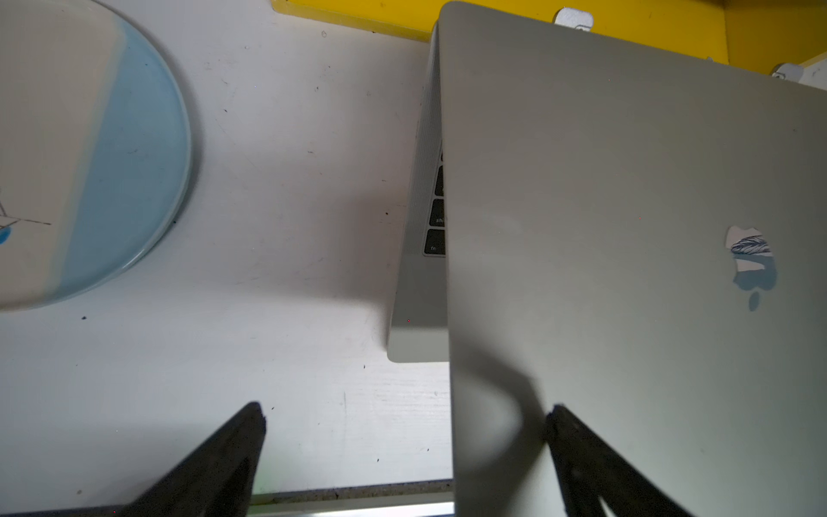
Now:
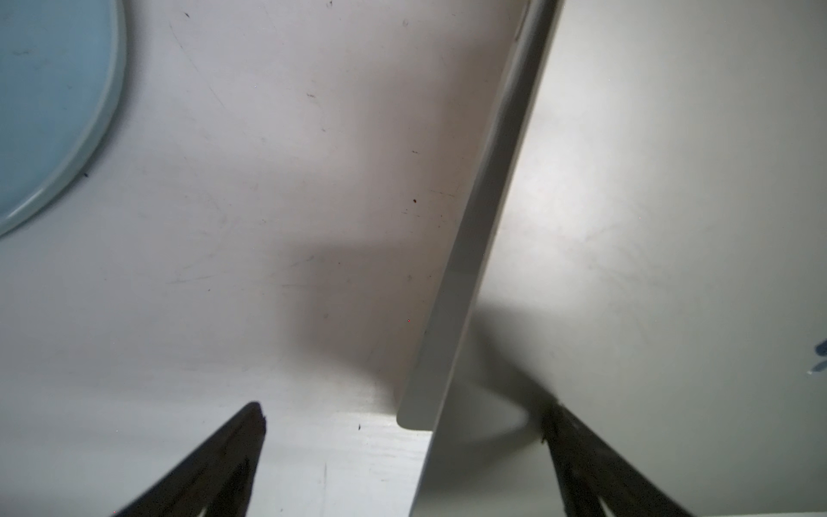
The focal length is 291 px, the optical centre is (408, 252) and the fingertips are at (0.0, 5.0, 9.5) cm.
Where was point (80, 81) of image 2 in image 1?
[168, 164]
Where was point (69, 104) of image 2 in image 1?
[164, 179]
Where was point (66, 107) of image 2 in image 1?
[162, 181]
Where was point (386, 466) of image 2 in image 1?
[384, 391]
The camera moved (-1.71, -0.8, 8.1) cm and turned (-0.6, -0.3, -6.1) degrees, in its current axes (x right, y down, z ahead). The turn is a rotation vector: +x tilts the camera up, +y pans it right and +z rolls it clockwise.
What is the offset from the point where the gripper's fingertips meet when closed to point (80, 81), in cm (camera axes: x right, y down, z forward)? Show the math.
Same point in image 1: (168, 164)
Lens distortion: small
Corrected for the turn = (168, 164) rotated by (0.6, 0.3, 6.1) degrees = (181, 136)
Shift in x = 181 - 80 = 101 px
Pixels from centre = 181 - 408 = -227 px
Depth = (focal length * move right - pixels from centre * move ahead) / shift = (291 * (-1.71) - (-227) * 8.1) / 101 = (-497.61 - (-1838.7)) / 101 = 1341.09 / 101 = 13.3 cm
Right of the camera ≈ -15.0 cm
Down from the camera ≈ -7.3 cm
From the fingertips = (right, down, depth) - fingertips = (-15.0, -7.3, 13.3) - (0.0, 5.0, 9.5) = (-15.0, -12.3, 3.8) cm
Would closing now pinch that exact spot? no
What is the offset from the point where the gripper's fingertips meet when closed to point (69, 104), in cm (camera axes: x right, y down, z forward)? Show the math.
Same point in image 1: (164, 179)
Lens distortion: small
Corrected for the turn = (164, 179) rotated by (0.6, 0.3, 6.1) degrees = (175, 151)
Shift in x = 175 - 69 = 106 px
Pixels from centre = 175 - 408 = -233 px
Depth = (focal length * move right - pixels from centre * move ahead) / shift = (291 * (-1.71) - (-233) * 8.1) / 106 = (-497.61 - (-1887.3)) / 106 = 1389.69 / 106 = 13.1 cm
Right of the camera ≈ -15.3 cm
Down from the camera ≈ -6.3 cm
From the fingertips = (right, down, depth) - fingertips = (-15.3, -6.3, 13.1) - (0.0, 5.0, 9.5) = (-15.3, -11.3, 3.6) cm
Would closing now pinch that exact spot? no
